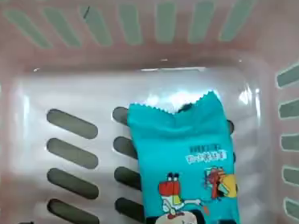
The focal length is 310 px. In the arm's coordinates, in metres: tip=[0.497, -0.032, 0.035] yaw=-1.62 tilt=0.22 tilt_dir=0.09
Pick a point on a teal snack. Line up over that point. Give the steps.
Teal snack: pixel (185, 193)
Going straight down, the gripper lands at: (134, 211)
Offset right in the picture ≈ 0.027 m
Offset up in the picture ≈ 0.016 m
Picture right, in the arm's axes = (cos(yaw), sin(yaw)) = (cos(-1.62), sin(-1.62)) = (-0.049, -0.999)
Picture up, in the arm's axes = (-sin(yaw), cos(yaw)) = (0.999, -0.049)
Move = offset right × picture right + offset up × picture up = 0.027 × (-0.049, -0.999) + 0.016 × (0.999, -0.049) = (0.015, -0.028) m
New position = tip + move = (0.497, -0.032) + (0.015, -0.028) = (0.512, -0.060) m
Distance to move = √(0.015² + (-0.028)²) = 0.032 m
Lined up before the move (within 0.02 m)? 0.032 ≥ 0.02, so no
